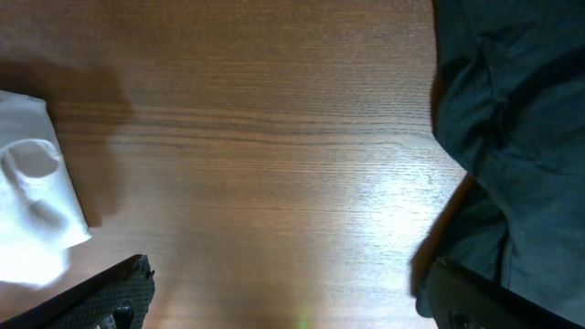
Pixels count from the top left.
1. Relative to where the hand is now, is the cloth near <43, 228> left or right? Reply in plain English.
With respect to the fingers, the cloth near <43, 228> is located on the left.
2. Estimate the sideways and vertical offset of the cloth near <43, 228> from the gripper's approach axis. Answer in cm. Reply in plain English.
The in-plane displacement from the gripper axis to the cloth near <43, 228> amounts to 24.1 cm left and 10.5 cm down.
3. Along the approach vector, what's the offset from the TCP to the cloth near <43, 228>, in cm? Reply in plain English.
To be level with the cloth near <43, 228>, the gripper must still advance 16.0 cm.
